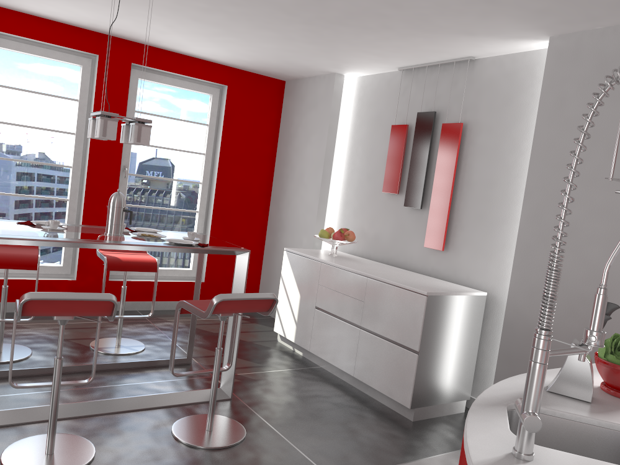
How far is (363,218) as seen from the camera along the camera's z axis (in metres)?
5.22

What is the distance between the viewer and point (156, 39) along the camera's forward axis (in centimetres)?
500

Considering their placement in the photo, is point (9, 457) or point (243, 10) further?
point (243, 10)

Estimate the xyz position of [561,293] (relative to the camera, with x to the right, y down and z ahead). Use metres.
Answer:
(1.52, 0.37, 3.31)

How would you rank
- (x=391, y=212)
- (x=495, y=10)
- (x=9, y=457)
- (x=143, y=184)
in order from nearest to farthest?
1. (x=9, y=457)
2. (x=495, y=10)
3. (x=391, y=212)
4. (x=143, y=184)

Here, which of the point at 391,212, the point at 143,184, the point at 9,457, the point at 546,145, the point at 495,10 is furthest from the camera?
the point at 143,184

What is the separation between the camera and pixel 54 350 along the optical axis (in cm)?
412

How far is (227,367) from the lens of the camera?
3350mm

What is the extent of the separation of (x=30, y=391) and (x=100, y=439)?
781 millimetres

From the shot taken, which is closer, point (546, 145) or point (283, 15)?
point (546, 145)

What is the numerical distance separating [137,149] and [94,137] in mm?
2274

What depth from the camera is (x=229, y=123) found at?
586 centimetres

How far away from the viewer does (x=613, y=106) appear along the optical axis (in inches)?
123

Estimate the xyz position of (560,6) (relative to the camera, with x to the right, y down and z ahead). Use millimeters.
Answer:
(1360, -1226, 2978)

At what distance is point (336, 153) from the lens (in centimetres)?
564

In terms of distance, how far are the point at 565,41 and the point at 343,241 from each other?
2241mm

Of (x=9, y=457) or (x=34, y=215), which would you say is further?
(x=34, y=215)

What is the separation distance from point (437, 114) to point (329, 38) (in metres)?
1.08

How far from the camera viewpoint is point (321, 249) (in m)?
5.29

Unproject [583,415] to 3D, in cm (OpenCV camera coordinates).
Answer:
(82, 55, 165)

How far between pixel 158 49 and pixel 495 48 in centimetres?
317

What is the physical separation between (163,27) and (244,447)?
11.0ft

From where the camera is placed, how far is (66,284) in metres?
5.17
